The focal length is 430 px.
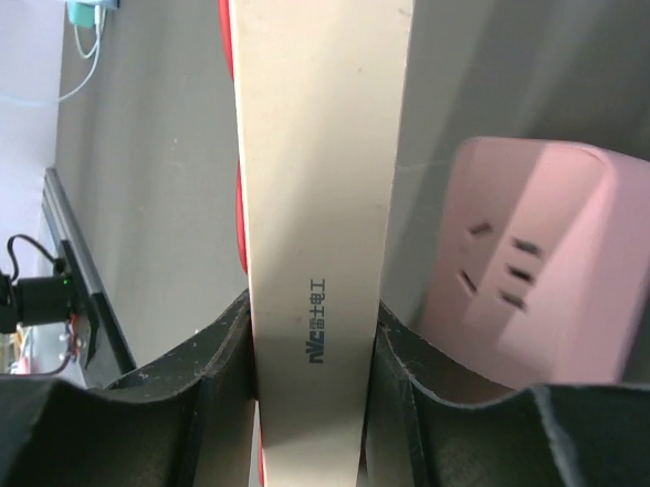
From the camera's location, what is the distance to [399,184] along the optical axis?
0.535 feet

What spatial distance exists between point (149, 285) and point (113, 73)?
0.745ft

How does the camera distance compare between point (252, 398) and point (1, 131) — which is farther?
point (1, 131)

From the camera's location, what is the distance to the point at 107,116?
1.484 feet

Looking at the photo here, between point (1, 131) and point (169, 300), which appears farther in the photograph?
point (1, 131)

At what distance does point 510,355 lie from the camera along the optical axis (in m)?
0.100

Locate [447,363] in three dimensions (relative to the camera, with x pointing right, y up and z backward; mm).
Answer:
(24, -24, -86)

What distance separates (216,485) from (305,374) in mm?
32

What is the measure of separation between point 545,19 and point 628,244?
0.235 ft

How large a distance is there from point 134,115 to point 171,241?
0.139 m

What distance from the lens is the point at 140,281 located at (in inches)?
15.31

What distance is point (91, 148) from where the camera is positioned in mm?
510

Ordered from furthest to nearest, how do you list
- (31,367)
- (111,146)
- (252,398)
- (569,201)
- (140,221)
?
(31,367) > (111,146) > (140,221) > (252,398) > (569,201)

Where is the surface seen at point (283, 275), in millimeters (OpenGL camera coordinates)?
(-8, -6, -88)

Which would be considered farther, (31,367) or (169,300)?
(31,367)

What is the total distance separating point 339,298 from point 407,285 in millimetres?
77

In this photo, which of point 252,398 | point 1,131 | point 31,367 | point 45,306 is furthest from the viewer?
point 31,367

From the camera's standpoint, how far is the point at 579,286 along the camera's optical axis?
87 mm

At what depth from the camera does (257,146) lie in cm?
7.4

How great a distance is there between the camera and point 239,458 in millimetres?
99

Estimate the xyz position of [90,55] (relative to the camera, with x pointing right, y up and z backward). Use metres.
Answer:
(-0.277, 0.222, -0.502)

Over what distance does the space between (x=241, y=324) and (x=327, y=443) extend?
0.042 m

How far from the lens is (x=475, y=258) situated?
10.9 centimetres
